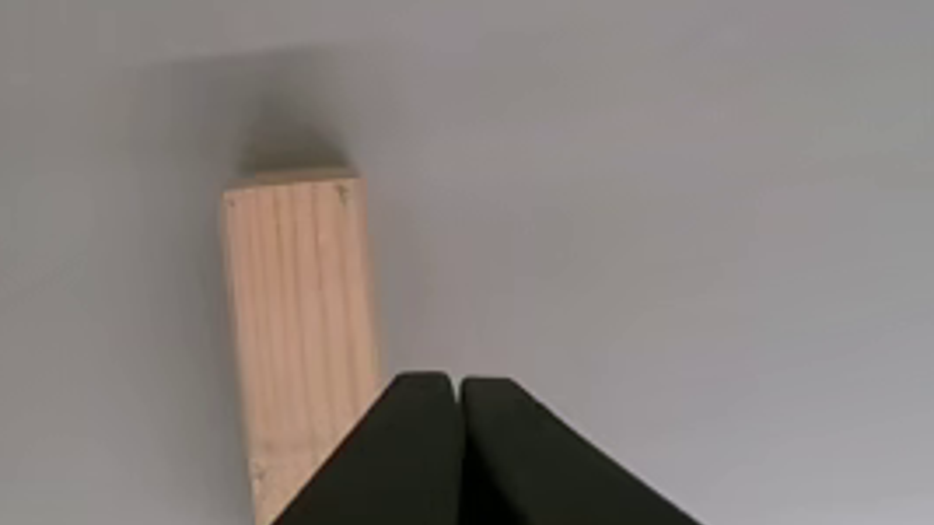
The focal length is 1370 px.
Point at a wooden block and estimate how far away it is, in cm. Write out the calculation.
Position in the image: (299, 267)
Edge pixels: (239, 358), (374, 344)
Span in pixels = sqrt((374 - 239)^2 + (358 - 344)^2) = 136 px
Actual span: about 3.5 cm
Distance = focal length * actual span / span in pixels = 1370 * 3.5 / 136 = 35.3 cm
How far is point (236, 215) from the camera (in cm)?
34.7
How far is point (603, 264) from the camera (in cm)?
41.1
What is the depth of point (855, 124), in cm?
40.8
